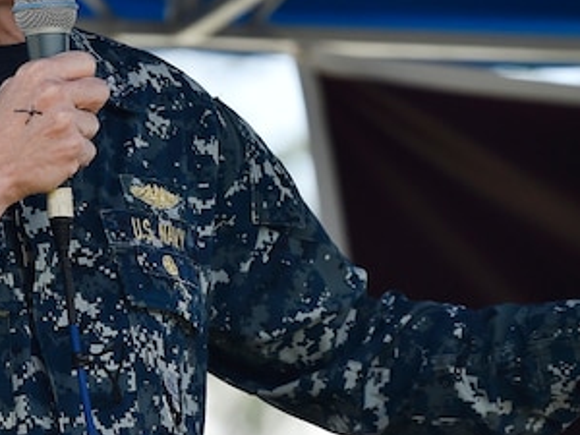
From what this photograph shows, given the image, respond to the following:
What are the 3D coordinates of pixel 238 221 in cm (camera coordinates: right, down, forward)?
(-6, 0, 491)

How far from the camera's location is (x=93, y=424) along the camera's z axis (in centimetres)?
414

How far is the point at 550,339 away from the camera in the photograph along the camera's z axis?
472cm

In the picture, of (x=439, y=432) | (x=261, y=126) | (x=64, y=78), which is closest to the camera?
(x=64, y=78)

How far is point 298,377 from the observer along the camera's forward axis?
4866 mm

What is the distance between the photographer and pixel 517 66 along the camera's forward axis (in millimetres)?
12988

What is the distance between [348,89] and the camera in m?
11.9

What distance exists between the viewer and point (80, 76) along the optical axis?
3.90 meters

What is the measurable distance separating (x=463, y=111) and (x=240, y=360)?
7123 millimetres

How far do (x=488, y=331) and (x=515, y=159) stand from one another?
7.31 m

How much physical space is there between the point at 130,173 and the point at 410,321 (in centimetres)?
40

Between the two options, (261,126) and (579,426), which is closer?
(579,426)

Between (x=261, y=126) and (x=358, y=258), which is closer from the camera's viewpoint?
(x=358, y=258)

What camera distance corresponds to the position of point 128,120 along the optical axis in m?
4.76

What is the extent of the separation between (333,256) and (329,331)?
14 cm

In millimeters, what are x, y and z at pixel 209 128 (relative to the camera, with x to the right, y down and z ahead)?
(-87, -96, 4934)

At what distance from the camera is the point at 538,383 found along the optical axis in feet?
15.5

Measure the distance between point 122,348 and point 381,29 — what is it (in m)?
8.18

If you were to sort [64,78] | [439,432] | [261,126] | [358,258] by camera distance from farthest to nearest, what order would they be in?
[261,126] → [358,258] → [439,432] → [64,78]

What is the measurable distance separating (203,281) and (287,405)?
269 mm

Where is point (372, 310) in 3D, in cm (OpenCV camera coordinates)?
(9, 10, 494)

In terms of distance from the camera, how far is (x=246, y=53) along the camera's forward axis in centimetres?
1227

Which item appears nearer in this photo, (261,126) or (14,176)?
(14,176)
